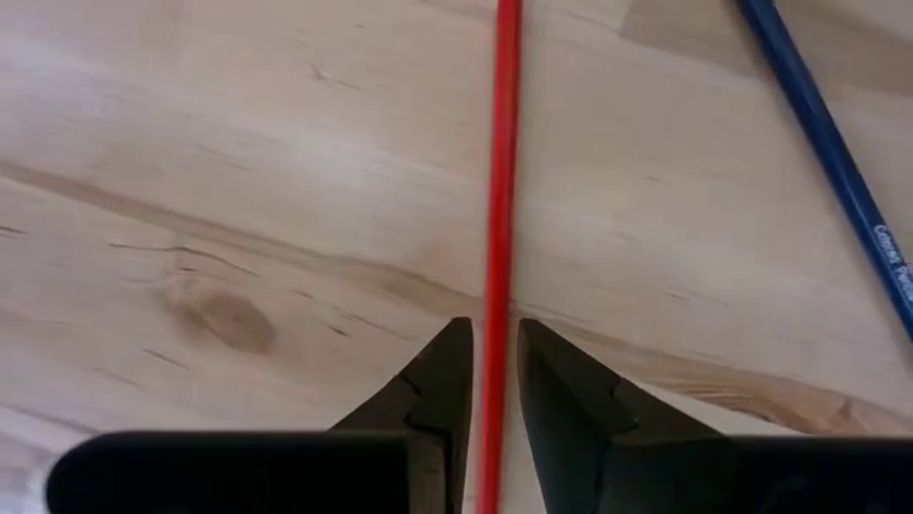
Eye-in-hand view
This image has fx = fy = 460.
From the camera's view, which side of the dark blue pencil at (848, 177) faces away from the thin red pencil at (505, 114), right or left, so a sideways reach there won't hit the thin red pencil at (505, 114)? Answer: right
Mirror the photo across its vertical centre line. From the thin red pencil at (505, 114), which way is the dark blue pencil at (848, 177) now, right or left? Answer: left
